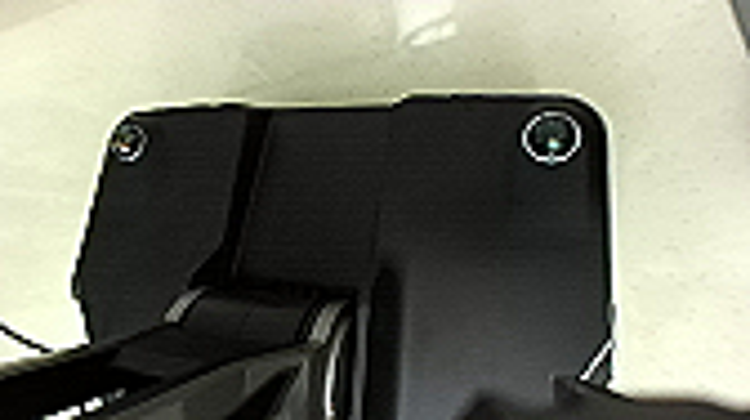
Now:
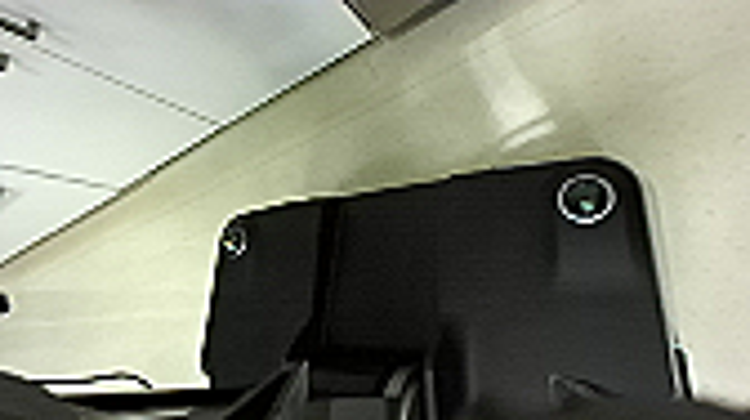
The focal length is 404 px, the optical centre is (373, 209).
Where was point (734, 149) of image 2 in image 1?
[664, 123]
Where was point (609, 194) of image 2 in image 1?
[576, 136]
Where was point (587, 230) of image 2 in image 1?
[548, 171]
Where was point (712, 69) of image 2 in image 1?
[660, 42]
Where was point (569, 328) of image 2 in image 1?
[515, 272]
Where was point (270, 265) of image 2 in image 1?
[173, 177]
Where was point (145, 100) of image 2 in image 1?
out of view
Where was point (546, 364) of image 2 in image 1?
[488, 307]
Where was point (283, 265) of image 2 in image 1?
[191, 178]
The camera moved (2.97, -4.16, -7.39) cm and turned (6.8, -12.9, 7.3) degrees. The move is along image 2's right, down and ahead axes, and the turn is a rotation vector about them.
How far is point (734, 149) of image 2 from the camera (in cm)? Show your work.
Same point in image 1: (664, 123)
Lens distortion: small
With the camera's turn undone = (664, 123) rotated by (-6.8, 12.9, -7.3) degrees = (806, 110)
Parallax in x = 806 - 734 = 72 px
Pixels from centre = 806 - 373 = 433 px
Depth = (focal length * move right - pixels from centre * move ahead) / parallax = (404 * 2.97 - 433 * (-7.39)) / 72 = (1199.88 - (-3199.87)) / 72 = 4399.75 / 72 = 61.1 cm
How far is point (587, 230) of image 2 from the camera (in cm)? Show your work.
Same point in image 1: (548, 171)
Lens distortion: small
With the camera's turn undone = (548, 171) rotated by (-6.8, 12.9, -7.3) degrees = (663, 186)
Parallax in x = 663 - 587 = 76 px
Pixels from centre = 663 - 373 = 290 px
Depth = (focal length * move right - pixels from centre * move ahead) / parallax = (404 * 2.97 - 290 * (-7.39)) / 76 = (1199.88 - (-2143.1)) / 76 = 3342.98 / 76 = 44.0 cm
